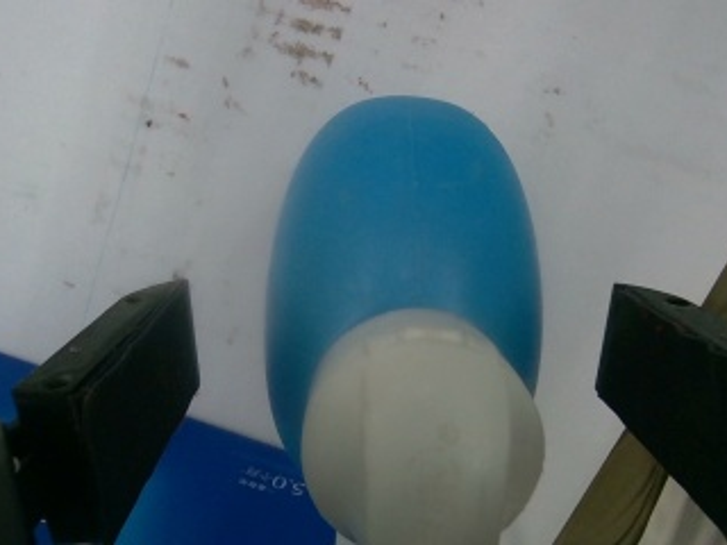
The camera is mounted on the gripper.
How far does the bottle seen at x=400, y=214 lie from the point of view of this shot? 8.3 cm
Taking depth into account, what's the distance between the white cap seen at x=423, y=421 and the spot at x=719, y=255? 27.4 cm
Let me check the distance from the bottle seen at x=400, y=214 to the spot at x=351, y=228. 0.9 cm
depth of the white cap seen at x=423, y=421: 6.0 cm
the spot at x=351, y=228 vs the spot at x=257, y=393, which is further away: the spot at x=257, y=393
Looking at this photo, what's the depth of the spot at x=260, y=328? 26.1 cm
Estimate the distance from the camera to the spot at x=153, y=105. 23.2 cm
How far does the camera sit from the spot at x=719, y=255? 26.5 cm
